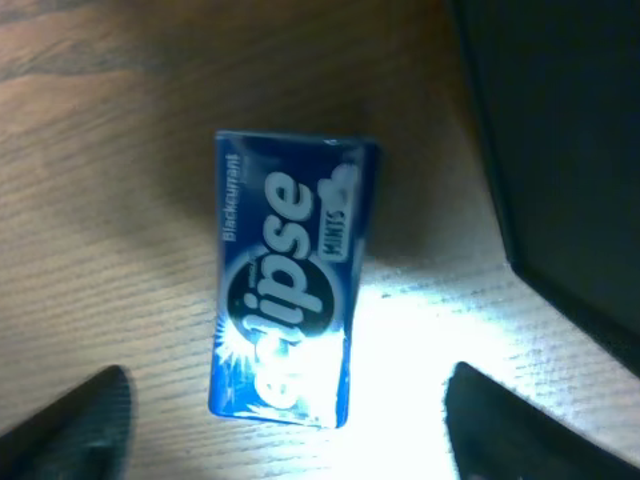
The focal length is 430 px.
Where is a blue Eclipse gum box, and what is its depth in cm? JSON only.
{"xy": [296, 179], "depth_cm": 9.9}
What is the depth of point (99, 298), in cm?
14.1
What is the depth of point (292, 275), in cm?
10.4
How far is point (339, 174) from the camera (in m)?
0.098
